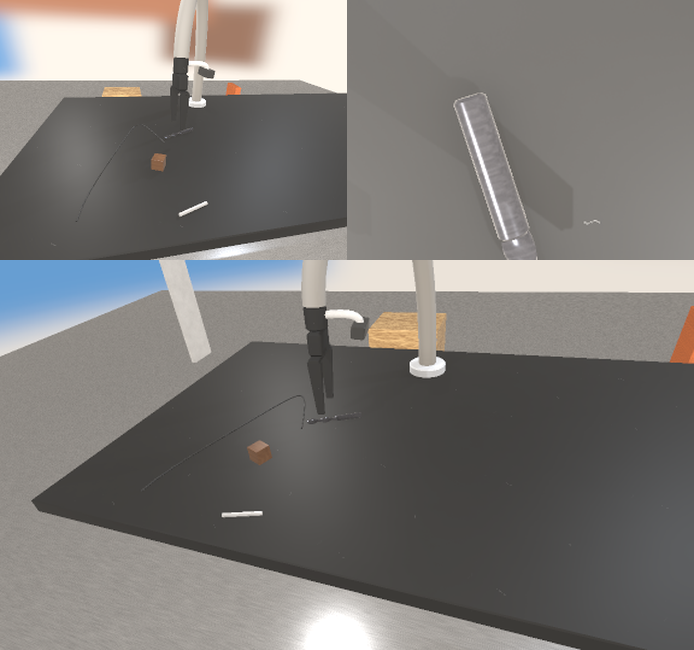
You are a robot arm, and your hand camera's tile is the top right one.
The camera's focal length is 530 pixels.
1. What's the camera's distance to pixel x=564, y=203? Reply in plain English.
About 7.6 inches.
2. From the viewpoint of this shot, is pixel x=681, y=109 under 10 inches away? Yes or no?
Yes
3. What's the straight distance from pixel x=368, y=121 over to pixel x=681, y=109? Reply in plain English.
I get 4.4 inches.
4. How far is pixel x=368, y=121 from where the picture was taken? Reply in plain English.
It's roughly 7.5 inches from the lens.
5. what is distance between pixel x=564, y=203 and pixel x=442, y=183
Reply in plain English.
roughly 1.8 inches
